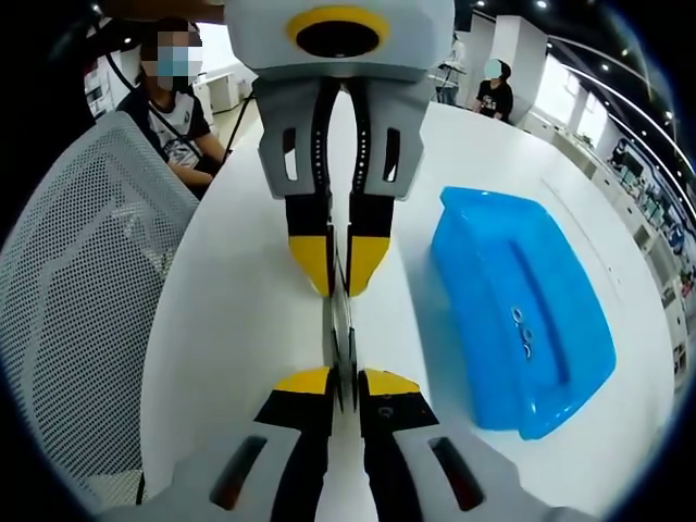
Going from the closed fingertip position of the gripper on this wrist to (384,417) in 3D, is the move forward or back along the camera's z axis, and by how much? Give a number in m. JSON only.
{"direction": "back", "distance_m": 0.060}

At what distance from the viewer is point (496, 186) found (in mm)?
265

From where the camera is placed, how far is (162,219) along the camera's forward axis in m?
0.175

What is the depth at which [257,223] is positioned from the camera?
0.627ft

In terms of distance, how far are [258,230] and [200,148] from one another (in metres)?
0.779

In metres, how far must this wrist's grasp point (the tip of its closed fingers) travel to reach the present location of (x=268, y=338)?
0.058

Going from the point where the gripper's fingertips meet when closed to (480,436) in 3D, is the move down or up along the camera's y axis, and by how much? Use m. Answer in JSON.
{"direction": "down", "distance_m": 0.044}

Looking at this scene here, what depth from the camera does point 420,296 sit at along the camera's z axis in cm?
15.6

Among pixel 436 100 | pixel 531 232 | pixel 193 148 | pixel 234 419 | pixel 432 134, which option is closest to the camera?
pixel 234 419

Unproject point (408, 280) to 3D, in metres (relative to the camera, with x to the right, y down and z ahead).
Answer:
(0.043, 0.010, 0.164)

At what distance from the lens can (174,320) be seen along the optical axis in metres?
0.130

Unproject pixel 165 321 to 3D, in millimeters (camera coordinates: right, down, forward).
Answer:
(-138, 42, 128)

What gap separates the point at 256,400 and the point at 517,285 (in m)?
0.216

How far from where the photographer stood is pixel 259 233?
18.4 centimetres

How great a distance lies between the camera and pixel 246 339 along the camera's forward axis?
13.0 centimetres

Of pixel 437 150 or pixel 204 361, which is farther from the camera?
pixel 437 150

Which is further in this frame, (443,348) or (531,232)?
(531,232)

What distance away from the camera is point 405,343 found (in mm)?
135

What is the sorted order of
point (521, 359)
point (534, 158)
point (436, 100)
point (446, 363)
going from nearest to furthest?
point (521, 359) < point (446, 363) < point (534, 158) < point (436, 100)

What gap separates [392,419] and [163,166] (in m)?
0.276

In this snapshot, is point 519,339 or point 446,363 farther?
point 446,363

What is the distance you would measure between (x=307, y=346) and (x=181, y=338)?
9.2cm

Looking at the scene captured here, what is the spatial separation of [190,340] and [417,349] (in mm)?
150

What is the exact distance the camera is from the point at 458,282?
141 mm

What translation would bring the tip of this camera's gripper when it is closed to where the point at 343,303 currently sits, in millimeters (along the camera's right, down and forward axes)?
(-8, -37, 24)

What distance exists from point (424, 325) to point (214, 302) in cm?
14.6

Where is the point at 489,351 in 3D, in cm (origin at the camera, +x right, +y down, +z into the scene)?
(7.6, 4.7, 10.2)
